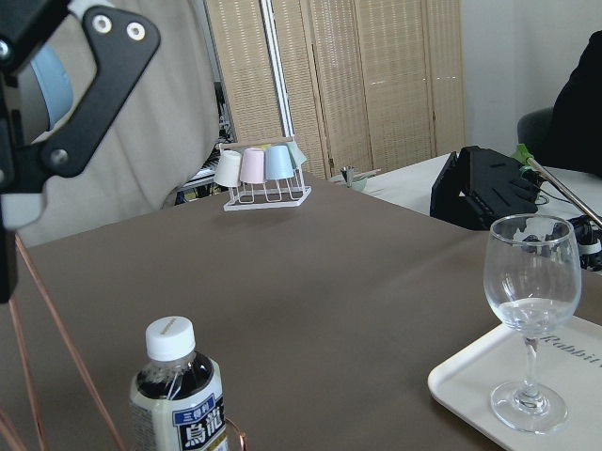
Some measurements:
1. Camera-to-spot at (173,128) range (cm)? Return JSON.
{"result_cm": 184}
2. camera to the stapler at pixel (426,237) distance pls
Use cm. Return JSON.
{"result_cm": null}
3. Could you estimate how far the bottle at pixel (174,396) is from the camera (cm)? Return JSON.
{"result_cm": 31}
